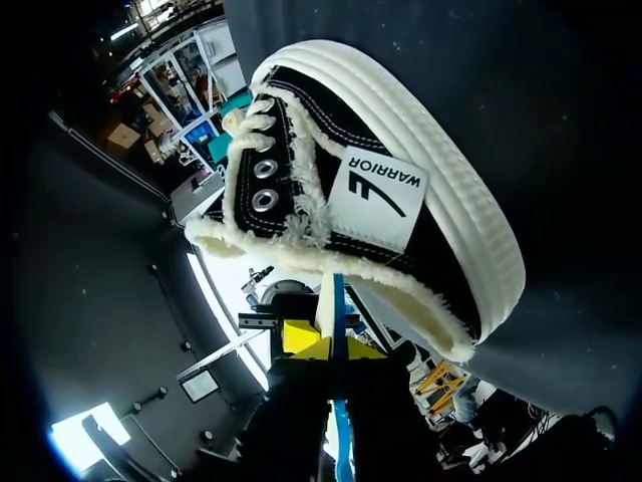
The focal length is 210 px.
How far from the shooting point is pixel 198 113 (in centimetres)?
160.8

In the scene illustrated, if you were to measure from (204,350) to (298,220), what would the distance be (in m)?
3.833

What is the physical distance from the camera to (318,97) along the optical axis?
0.081 meters

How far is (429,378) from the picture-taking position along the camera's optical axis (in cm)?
256.6

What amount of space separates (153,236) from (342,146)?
4110 mm

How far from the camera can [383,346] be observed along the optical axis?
1306mm

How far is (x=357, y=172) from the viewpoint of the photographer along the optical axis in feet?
0.238

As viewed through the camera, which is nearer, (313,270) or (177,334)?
(313,270)

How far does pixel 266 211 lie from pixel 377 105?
6.4 cm

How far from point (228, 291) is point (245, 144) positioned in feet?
11.933

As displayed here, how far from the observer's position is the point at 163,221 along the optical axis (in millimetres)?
2826

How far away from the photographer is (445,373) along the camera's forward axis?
101.12 inches

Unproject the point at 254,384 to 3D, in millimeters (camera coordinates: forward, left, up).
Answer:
(2904, 1356, -2167)

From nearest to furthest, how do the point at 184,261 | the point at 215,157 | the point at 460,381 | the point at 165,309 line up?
the point at 215,157 → the point at 460,381 → the point at 165,309 → the point at 184,261

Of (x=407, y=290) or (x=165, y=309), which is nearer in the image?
(x=407, y=290)

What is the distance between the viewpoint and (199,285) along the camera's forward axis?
2980 mm

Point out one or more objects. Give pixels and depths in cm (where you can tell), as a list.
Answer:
- shoe (402, 201): 7.1 cm
- insole (338, 302)

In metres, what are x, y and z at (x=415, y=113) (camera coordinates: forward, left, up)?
(0.072, -0.035, 0.062)
